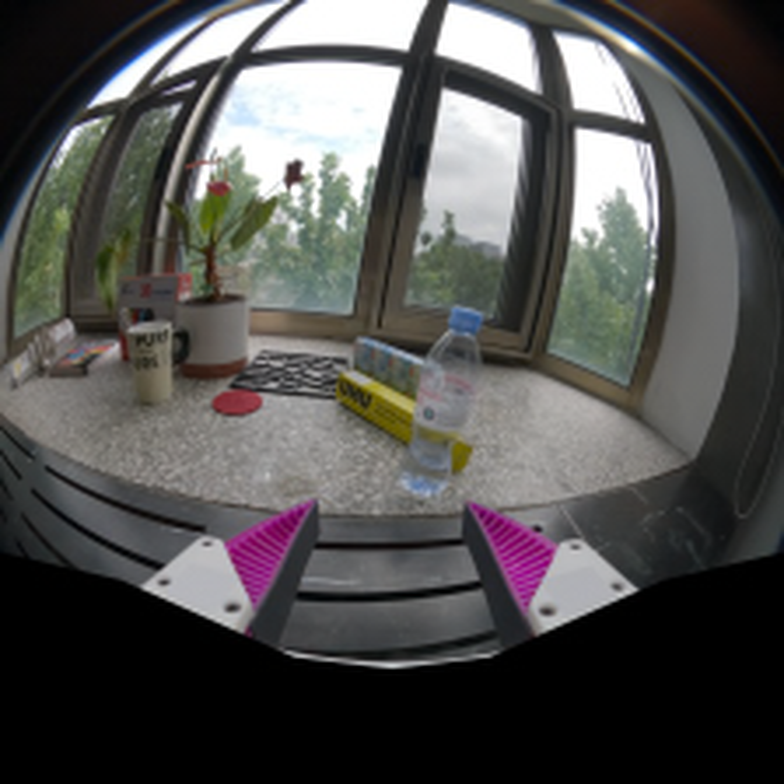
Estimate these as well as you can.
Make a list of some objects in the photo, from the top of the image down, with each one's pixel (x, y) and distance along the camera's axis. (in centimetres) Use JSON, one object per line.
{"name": "red and white box", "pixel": [159, 292], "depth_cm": 50.2}
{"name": "green potted plant", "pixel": [215, 320], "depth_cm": 50.0}
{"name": "white flower pot", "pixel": [218, 330], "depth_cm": 51.2}
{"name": "blue box", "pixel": [365, 348], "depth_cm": 62.3}
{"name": "white mug", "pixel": [152, 358], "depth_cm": 37.8}
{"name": "clear plastic water bottle", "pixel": [449, 372], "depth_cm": 29.1}
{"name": "black patterned mat", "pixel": [316, 376], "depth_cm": 63.8}
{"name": "yellow box", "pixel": [365, 397], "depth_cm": 49.2}
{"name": "red round coaster", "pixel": [232, 404], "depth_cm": 45.9}

